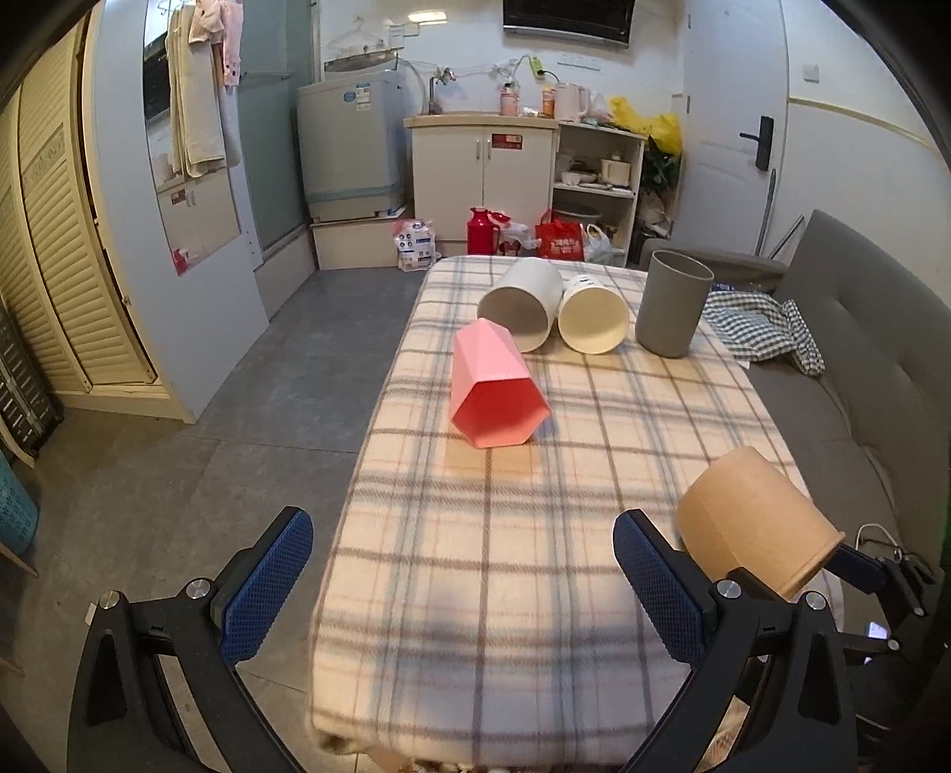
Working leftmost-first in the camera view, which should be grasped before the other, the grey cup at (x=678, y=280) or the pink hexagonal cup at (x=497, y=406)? the pink hexagonal cup
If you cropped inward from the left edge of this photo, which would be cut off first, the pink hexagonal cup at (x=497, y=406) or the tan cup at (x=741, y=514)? the pink hexagonal cup
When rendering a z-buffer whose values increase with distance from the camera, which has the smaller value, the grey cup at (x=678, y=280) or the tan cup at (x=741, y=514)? the tan cup
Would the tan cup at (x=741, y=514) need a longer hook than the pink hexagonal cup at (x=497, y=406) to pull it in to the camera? no
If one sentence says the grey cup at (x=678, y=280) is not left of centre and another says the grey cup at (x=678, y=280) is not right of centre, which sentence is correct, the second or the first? the first
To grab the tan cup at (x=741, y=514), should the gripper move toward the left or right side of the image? right
